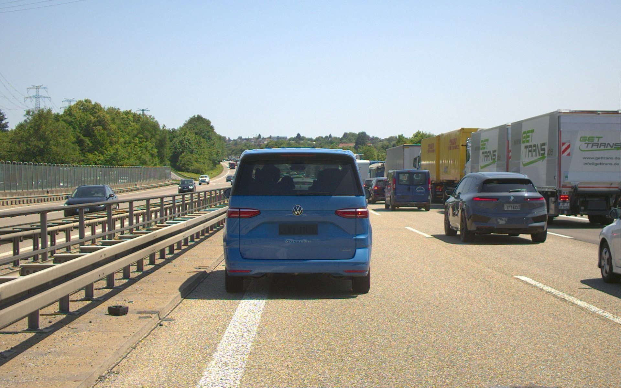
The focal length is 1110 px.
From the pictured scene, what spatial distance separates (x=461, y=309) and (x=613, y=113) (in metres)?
23.3

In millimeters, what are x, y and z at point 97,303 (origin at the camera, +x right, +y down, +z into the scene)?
(-2360, 1266, 12410)

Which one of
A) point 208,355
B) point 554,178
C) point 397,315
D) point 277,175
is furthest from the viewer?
point 554,178

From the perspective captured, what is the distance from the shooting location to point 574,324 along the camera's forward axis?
11539 millimetres

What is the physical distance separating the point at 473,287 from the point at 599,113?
20.5m

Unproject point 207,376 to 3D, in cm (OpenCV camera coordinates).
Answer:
(-76, 140, 837)

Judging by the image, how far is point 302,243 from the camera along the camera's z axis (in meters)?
13.4

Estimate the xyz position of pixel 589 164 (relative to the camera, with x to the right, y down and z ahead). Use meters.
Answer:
(8.70, -0.79, 34.33)

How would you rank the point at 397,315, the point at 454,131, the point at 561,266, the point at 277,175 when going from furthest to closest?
the point at 454,131 → the point at 561,266 → the point at 277,175 → the point at 397,315

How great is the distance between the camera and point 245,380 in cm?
834

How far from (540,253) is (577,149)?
1232cm

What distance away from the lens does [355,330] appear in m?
11.1

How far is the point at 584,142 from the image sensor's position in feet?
113

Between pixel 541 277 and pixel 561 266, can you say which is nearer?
pixel 541 277

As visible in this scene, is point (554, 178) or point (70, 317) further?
point (554, 178)

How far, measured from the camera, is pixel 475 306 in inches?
517

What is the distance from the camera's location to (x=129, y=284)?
1487 centimetres

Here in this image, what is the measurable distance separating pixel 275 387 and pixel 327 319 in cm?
388

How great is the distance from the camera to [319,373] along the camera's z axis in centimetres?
864

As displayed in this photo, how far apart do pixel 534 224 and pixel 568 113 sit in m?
9.85

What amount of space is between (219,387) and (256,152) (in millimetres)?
6096

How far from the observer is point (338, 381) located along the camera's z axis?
8199mm
